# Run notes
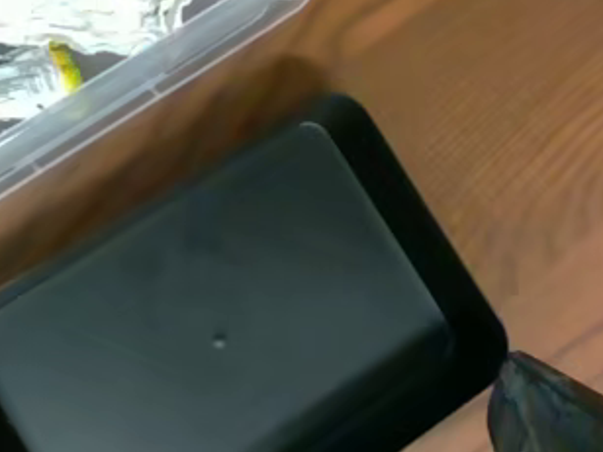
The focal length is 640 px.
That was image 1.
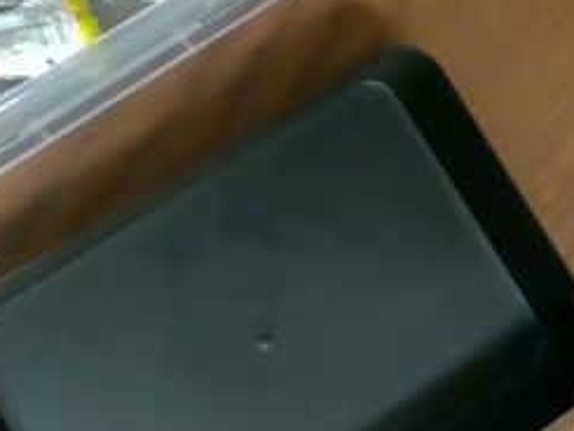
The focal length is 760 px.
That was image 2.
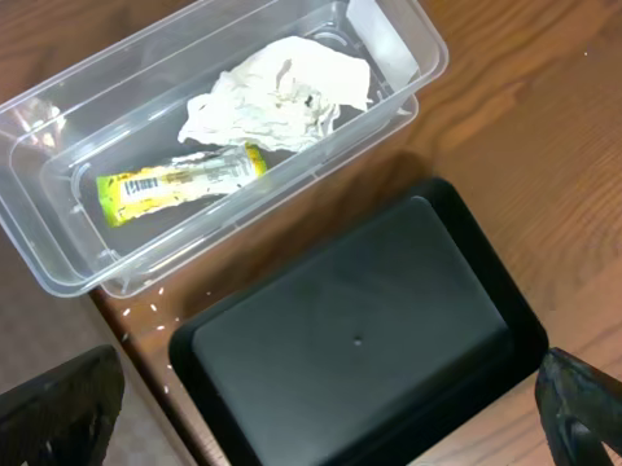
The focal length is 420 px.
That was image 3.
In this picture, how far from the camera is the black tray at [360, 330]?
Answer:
37.3 centimetres
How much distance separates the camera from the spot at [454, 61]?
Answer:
41.3 centimetres
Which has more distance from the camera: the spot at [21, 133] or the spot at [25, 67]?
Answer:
The spot at [25, 67]
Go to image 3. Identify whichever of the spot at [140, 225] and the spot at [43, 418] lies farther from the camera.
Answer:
The spot at [140, 225]
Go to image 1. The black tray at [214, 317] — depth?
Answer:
37.7 centimetres
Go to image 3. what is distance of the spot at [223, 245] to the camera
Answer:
37.4 centimetres
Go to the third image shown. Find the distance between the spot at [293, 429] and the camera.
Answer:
35.9 centimetres
